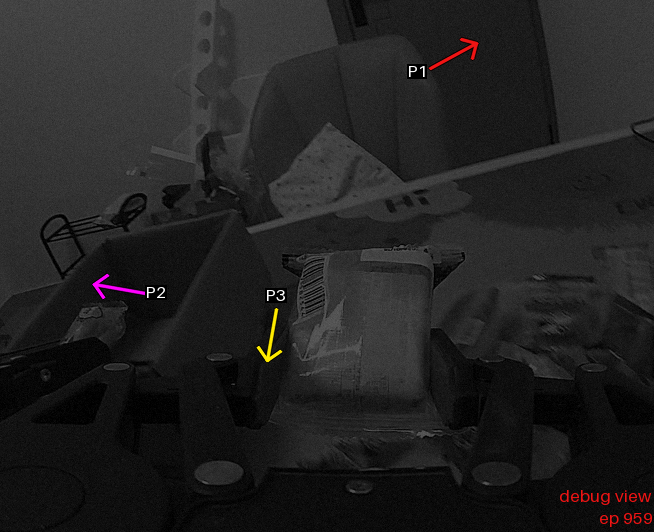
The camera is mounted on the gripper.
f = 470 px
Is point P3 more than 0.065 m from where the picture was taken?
yes
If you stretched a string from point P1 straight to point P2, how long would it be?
about 1.883 m
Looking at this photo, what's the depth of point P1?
about 1.789 m
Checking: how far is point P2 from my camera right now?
about 0.413 m
